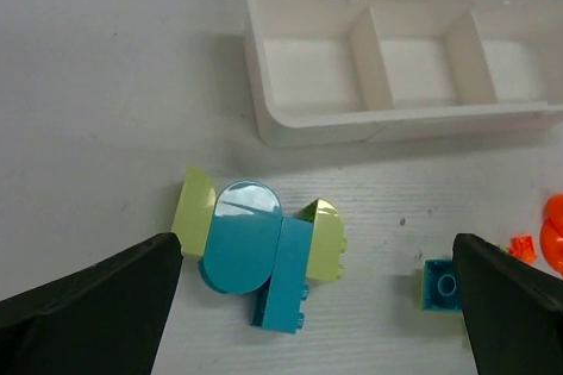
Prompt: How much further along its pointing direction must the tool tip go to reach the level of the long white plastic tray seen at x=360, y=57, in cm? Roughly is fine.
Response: approx. 20 cm

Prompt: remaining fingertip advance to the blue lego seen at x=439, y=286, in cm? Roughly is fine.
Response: approx. 5 cm

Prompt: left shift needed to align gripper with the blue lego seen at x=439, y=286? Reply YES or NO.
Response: NO

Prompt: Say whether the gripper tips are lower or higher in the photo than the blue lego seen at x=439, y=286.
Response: higher

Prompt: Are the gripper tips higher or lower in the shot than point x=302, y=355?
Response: higher

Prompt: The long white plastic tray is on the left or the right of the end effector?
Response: right

